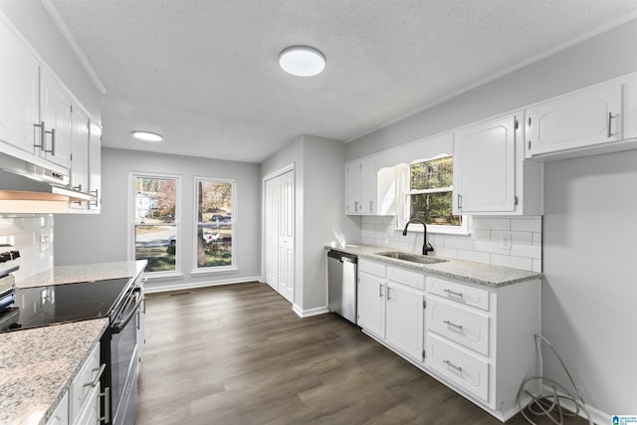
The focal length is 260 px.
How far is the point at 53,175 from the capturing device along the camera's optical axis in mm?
1343

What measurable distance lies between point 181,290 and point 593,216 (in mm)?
5511

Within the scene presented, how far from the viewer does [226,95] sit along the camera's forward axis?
2.53 m

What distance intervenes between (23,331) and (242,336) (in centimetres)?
212

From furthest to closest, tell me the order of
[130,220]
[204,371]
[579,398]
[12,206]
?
[130,220]
[204,371]
[579,398]
[12,206]

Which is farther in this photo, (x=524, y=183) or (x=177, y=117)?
(x=177, y=117)

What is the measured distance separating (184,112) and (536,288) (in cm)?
372

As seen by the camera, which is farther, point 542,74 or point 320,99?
point 320,99

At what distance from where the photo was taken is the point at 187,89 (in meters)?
2.41

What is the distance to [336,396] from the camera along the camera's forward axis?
204cm

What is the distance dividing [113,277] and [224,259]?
3.32m

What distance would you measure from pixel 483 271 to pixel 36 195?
9.78 feet

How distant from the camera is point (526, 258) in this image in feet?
7.01

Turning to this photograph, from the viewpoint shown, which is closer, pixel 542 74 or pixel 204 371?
pixel 542 74

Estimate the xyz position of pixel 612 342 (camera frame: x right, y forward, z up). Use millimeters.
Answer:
(1916, 1715, -850)

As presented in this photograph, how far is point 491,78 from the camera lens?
220 cm

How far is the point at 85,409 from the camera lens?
1.01 meters

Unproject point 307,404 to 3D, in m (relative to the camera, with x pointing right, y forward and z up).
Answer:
(-0.09, 1.96, -1.43)

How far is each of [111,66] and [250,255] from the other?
4046 millimetres

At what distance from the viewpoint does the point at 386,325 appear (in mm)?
2729

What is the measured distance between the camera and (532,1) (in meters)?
1.45

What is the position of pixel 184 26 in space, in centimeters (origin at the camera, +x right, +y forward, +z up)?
(-83, 163, 115)

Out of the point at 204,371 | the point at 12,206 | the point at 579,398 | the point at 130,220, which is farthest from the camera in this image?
the point at 130,220
